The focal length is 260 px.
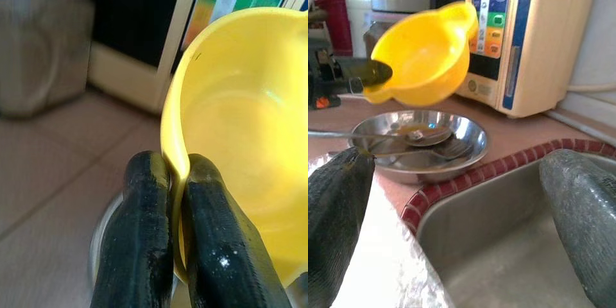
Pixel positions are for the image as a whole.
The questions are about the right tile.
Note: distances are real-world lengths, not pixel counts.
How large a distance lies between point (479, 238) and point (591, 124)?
273mm

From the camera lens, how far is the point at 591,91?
460 millimetres

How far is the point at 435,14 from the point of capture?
1.118ft

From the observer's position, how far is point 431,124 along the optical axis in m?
0.36

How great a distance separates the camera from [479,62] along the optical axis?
41.4cm

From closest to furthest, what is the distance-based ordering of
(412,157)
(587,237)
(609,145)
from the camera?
1. (587,237)
2. (412,157)
3. (609,145)

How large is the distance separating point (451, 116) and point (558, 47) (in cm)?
18.8

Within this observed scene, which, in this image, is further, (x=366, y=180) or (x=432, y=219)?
(x=432, y=219)

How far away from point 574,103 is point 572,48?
108 millimetres

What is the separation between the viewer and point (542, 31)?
0.35 meters

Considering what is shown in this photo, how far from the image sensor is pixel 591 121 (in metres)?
0.46

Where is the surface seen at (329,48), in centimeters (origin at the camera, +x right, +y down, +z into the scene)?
(-11.7, -9.3, 21.5)

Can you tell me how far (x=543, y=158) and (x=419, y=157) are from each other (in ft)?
0.74

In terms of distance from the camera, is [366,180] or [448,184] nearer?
[366,180]

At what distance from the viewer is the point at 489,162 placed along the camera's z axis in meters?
0.33

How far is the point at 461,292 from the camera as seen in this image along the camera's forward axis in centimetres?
33.8

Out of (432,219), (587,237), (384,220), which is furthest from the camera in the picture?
(432,219)

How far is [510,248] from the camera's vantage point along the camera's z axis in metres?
0.40

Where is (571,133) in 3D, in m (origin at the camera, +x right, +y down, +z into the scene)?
(0.171, -0.032, 0.415)

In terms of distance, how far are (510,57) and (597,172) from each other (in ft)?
1.08

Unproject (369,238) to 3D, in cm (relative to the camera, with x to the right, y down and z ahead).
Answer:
(-5.6, 5.1, 15.0)

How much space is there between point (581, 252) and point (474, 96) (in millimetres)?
392

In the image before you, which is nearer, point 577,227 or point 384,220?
point 577,227
